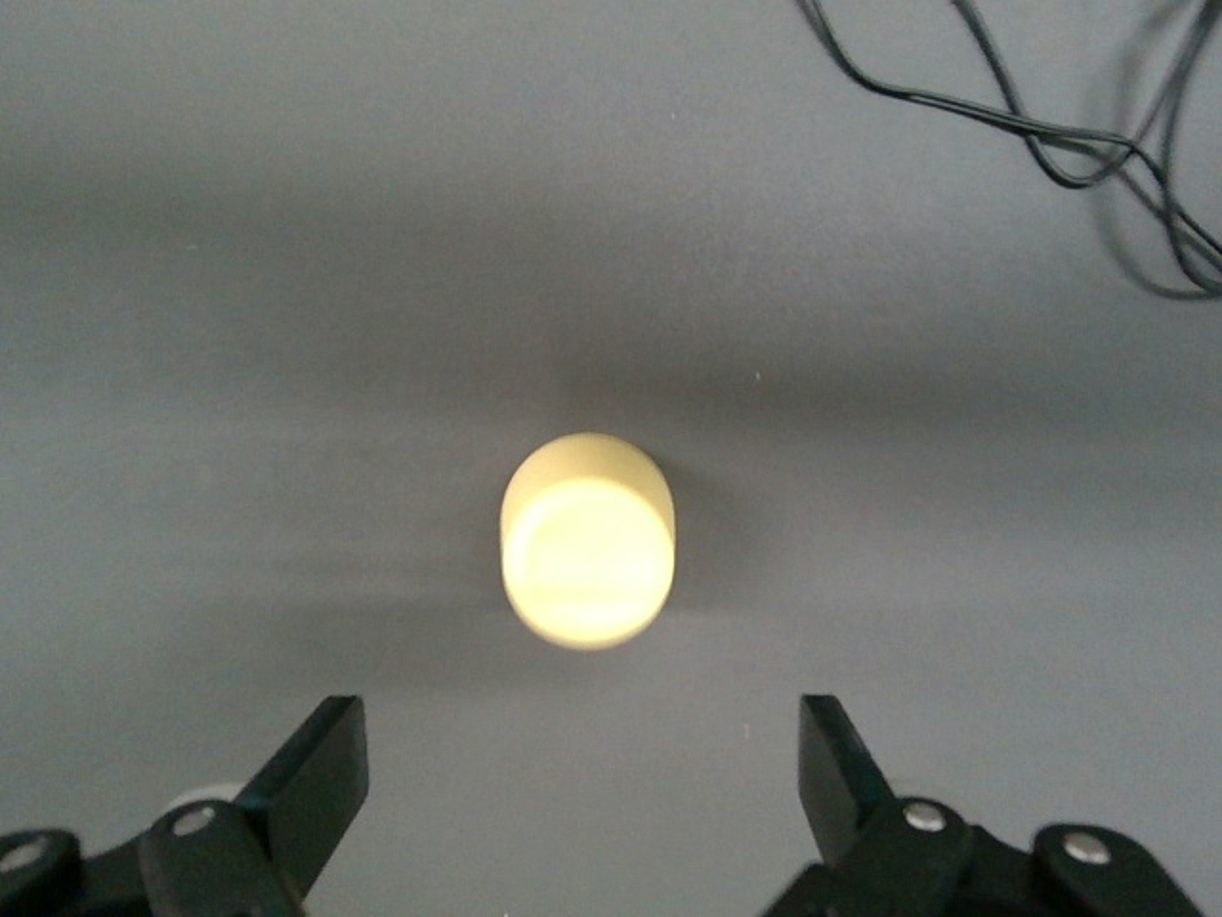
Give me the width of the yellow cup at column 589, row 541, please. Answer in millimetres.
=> Approximately 59 millimetres.
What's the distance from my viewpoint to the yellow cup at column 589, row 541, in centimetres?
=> It's roughly 24 centimetres from the lens.
